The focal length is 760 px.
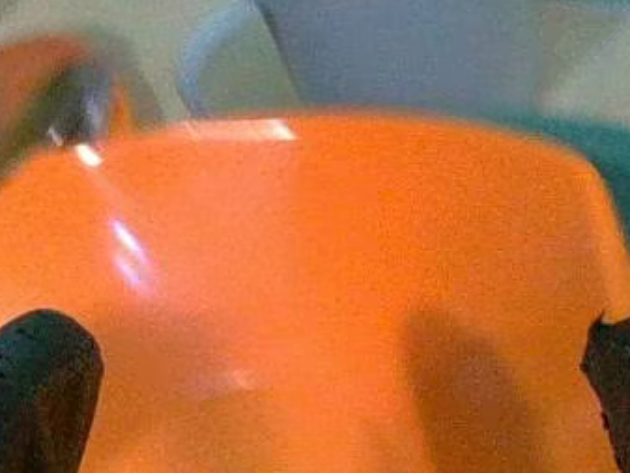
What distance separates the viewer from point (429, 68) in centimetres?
19.7

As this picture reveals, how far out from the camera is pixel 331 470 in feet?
0.592

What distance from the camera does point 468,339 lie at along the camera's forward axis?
0.537ft

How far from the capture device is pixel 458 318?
0.546ft

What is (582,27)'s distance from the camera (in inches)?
10.59

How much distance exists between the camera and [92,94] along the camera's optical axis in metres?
0.319

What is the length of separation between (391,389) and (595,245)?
68 millimetres

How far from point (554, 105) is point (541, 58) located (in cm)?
2.2

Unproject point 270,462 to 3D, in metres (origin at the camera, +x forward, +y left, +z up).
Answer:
(0.186, 0.011, -0.056)

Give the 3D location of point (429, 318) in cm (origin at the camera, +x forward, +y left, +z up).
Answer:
(17.3, -2.6, -1.9)

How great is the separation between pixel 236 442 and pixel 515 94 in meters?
0.128

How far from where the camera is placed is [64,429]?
0.274 feet

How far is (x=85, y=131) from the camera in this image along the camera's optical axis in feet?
0.997

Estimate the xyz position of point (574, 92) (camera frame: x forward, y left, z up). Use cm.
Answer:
(25.8, -8.7, 4.8)

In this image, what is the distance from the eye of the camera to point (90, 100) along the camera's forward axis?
1.036ft
